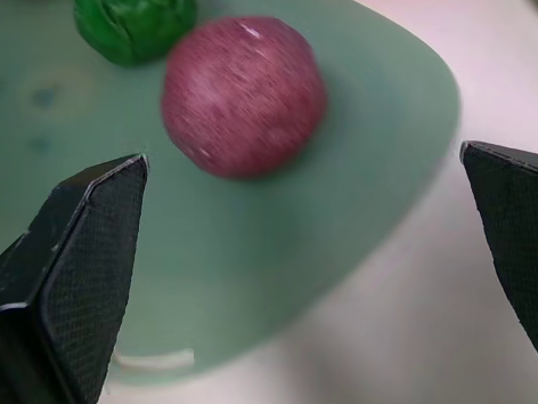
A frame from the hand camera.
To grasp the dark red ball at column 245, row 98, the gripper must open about 6 cm.
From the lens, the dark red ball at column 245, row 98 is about 15 cm away.
